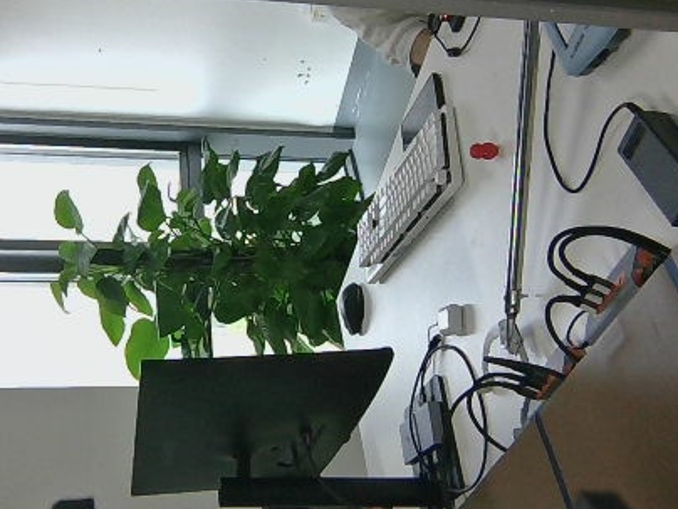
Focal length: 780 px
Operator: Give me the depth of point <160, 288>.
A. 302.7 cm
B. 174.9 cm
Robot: A
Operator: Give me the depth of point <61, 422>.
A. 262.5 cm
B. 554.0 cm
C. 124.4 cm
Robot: A
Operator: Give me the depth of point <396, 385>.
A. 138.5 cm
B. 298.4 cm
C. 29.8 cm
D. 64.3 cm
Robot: A
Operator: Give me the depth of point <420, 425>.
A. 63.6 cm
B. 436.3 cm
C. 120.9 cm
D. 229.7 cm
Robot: C
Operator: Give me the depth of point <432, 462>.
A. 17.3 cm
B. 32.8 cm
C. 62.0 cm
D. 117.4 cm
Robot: D
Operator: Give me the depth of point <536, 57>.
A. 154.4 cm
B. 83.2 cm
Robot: B
